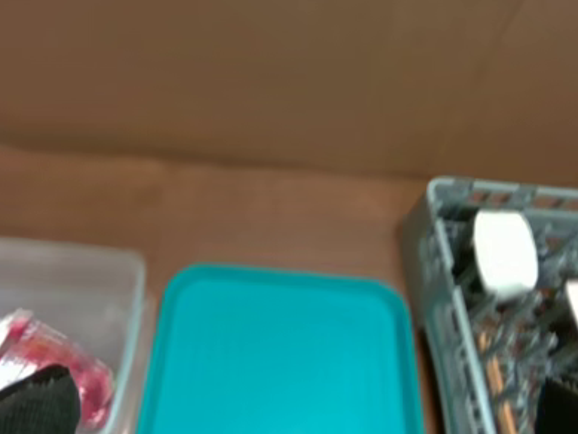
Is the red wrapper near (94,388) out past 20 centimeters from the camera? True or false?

true

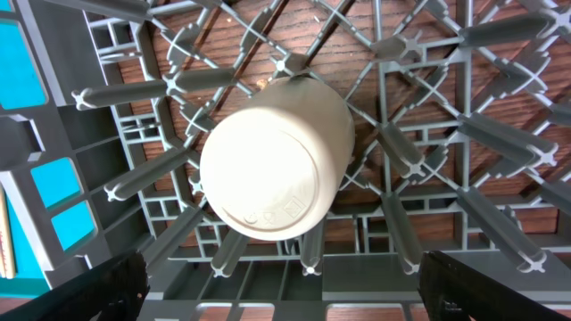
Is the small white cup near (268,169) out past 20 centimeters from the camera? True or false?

false

